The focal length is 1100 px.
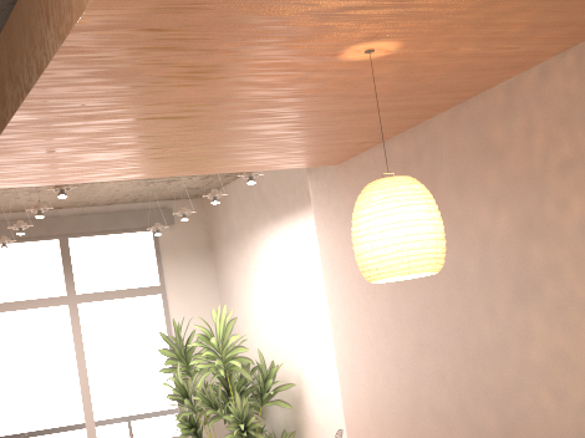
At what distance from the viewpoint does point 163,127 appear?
232 inches

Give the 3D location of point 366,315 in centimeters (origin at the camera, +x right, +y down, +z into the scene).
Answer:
(51, 67, 761)

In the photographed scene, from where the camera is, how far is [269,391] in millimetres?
10423

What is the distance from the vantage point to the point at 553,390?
583 centimetres

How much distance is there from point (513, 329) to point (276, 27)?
249cm

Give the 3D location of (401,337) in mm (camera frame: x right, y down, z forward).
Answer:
(717, 784, 7207)

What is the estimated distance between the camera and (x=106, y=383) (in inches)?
446

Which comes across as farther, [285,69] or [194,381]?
[194,381]

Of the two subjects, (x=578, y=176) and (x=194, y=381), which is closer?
(x=578, y=176)

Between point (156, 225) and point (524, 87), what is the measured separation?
576 cm

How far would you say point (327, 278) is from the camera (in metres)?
8.09

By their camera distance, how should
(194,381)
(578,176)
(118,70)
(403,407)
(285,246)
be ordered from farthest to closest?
(194,381) → (285,246) → (403,407) → (578,176) → (118,70)

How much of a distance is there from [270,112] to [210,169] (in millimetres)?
1444

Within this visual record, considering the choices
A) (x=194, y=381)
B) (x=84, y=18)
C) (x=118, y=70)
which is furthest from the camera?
(x=194, y=381)

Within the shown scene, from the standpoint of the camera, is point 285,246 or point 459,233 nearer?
point 459,233

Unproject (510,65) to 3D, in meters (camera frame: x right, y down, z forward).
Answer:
(1.11, -0.77, 5.71)

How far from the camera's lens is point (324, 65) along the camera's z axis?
515 centimetres

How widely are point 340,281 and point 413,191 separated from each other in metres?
3.18

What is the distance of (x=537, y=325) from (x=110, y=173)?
278cm

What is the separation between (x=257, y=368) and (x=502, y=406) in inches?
203

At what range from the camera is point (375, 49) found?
5.02 metres

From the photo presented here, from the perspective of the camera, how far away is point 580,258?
5568 mm

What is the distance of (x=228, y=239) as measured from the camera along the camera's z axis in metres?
11.7
